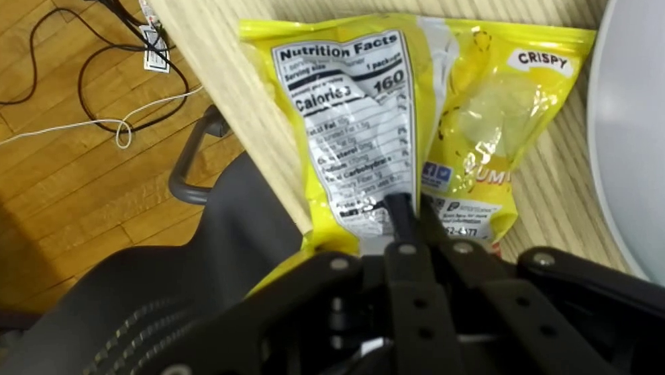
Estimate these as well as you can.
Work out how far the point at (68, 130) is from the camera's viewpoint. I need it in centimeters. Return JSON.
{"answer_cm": 108.7}
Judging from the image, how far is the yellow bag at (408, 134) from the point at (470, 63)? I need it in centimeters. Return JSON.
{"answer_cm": 3.7}
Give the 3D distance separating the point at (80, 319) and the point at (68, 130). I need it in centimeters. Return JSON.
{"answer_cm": 83.4}
